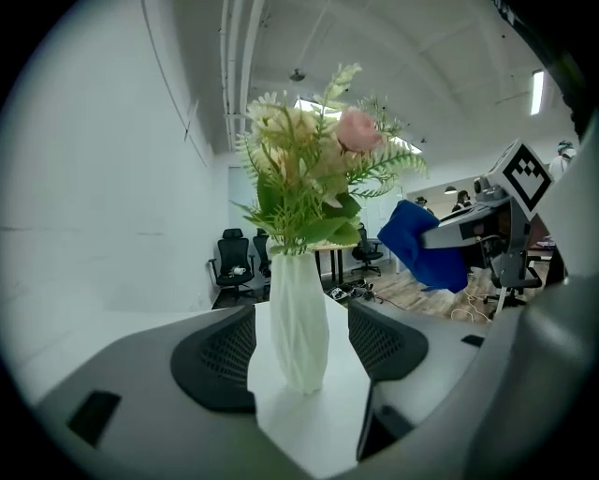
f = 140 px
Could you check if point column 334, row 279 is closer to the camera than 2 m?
no

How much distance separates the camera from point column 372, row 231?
That's 3.44 m.

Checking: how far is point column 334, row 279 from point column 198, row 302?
The distance is about 2.23 m.

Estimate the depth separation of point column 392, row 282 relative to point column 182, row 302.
About 1.25 m further away.

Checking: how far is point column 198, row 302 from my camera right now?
Its depth is about 1.22 m.

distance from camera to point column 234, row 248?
I'd estimate 2.16 m.

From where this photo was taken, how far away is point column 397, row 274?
The camera is 2.51 m from point column 397, row 274.

